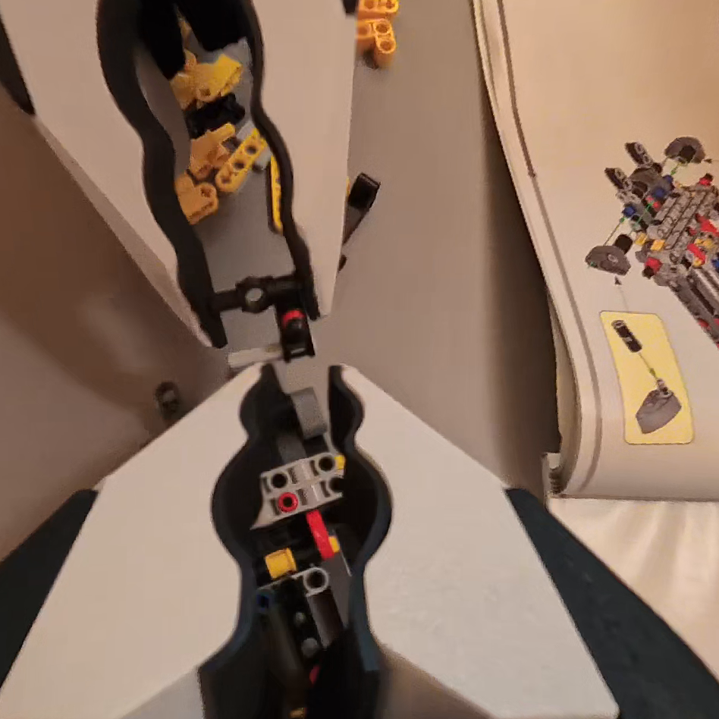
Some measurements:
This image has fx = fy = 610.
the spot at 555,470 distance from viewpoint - 8.4 in
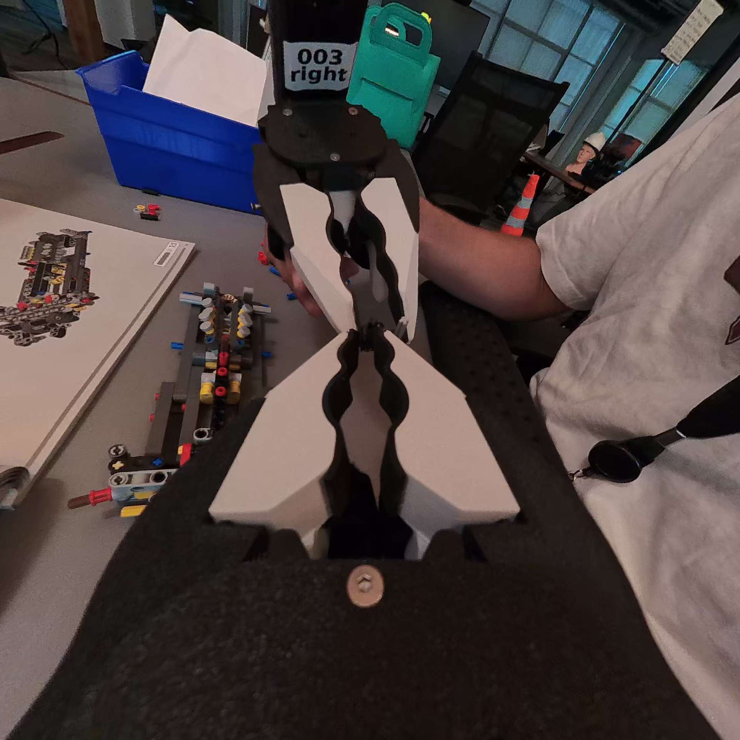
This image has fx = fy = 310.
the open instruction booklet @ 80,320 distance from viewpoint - 9.0 in
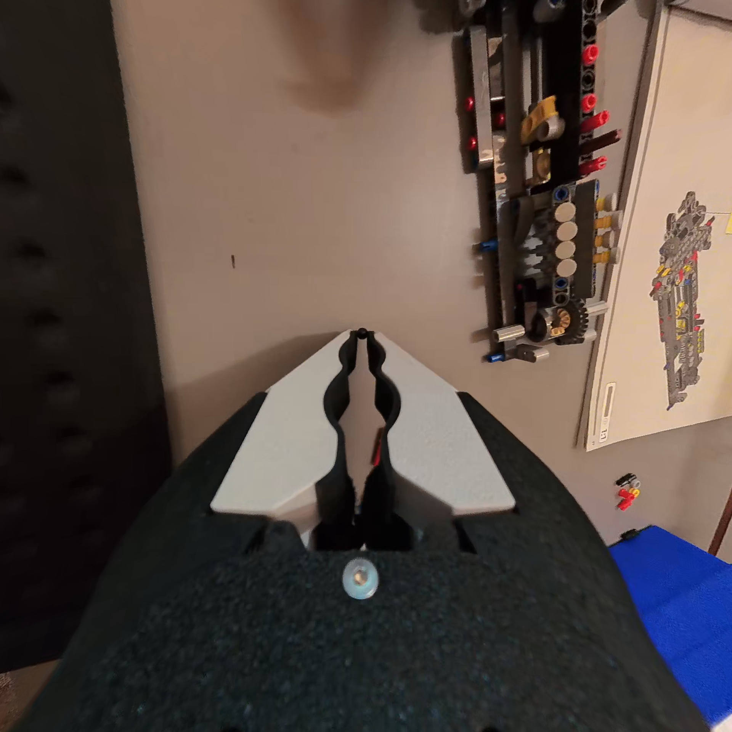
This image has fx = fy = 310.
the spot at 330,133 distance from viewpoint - 5.3 in
